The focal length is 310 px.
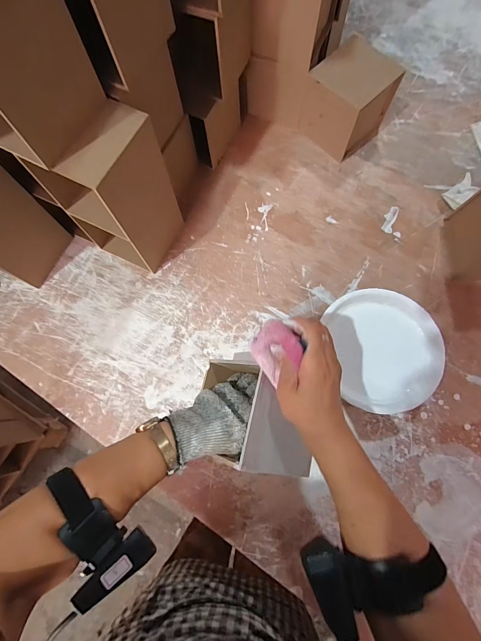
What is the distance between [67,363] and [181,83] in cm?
46.1

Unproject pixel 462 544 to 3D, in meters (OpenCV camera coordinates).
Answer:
(0.295, 0.298, 0.412)

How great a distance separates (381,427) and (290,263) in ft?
0.962

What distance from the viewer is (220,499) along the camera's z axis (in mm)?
437

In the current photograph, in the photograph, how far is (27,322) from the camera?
51.0cm

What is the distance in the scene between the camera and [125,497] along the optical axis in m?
0.284

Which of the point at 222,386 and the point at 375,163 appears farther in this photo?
the point at 375,163

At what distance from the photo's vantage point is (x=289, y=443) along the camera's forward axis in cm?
34.8

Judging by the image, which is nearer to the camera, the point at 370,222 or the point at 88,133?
the point at 88,133

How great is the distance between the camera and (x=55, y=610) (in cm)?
100.4

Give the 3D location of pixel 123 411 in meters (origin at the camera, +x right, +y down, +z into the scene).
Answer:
(-0.179, 0.139, 0.473)

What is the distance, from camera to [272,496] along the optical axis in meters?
0.437

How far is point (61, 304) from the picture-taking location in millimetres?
518

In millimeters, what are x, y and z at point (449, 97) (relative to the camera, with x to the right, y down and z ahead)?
(410, -437, 606)

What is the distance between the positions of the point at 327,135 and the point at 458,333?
406mm

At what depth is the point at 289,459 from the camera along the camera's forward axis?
346 millimetres

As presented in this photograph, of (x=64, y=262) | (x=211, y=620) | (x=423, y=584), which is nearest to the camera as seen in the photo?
(x=423, y=584)

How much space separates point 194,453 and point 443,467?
0.360 meters

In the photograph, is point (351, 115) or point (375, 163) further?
point (375, 163)

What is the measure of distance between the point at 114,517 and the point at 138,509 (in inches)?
35.91

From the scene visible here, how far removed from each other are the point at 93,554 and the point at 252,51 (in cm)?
69.3

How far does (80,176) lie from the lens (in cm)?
32.7

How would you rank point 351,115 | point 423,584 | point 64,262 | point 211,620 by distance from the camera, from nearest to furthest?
point 423,584
point 211,620
point 351,115
point 64,262
